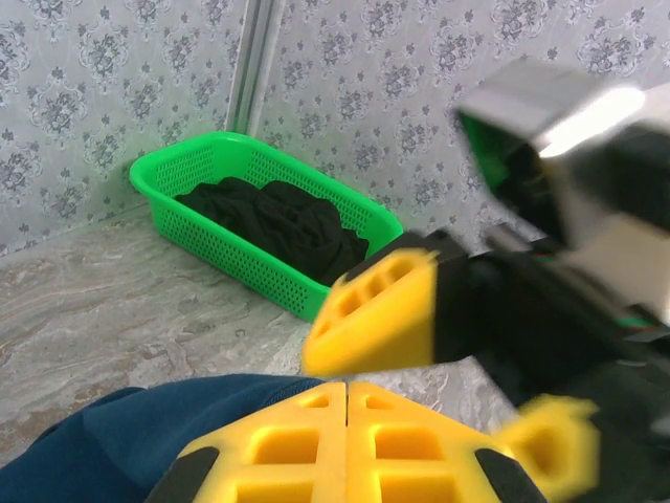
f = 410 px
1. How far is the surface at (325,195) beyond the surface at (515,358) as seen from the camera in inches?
21.8 in
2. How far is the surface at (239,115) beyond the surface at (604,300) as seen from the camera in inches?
24.1 in
